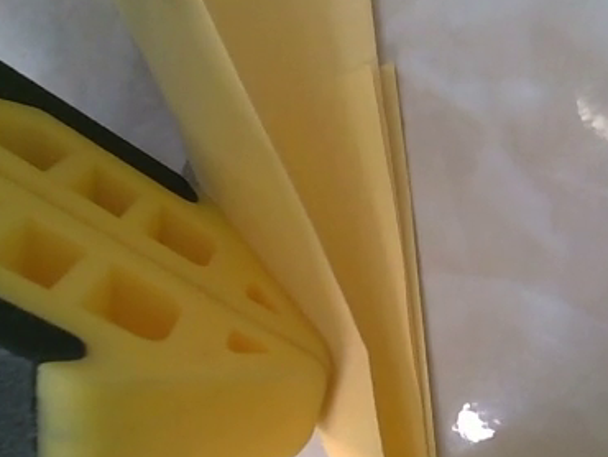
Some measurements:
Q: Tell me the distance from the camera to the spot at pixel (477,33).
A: 8.3 centimetres
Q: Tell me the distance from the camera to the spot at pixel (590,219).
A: 7.2 centimetres
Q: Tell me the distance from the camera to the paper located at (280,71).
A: 9.9 centimetres
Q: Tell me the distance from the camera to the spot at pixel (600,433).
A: 7.0 centimetres
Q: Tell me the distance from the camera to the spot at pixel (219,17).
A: 10.4 centimetres
